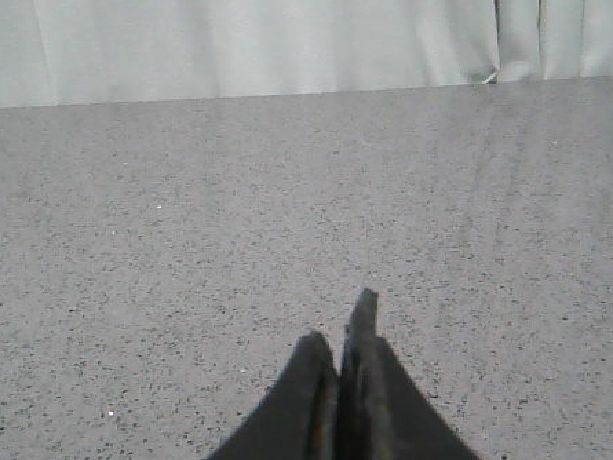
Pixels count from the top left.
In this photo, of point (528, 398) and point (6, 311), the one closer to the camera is point (528, 398).
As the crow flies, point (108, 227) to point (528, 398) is 347 millimeters.
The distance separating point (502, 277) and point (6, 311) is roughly 328 millimeters.
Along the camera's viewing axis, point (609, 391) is 357 millimeters out.
